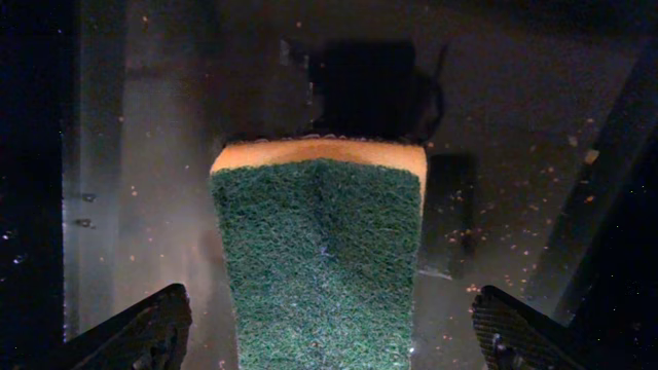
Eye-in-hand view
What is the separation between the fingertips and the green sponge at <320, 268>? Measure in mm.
12 mm
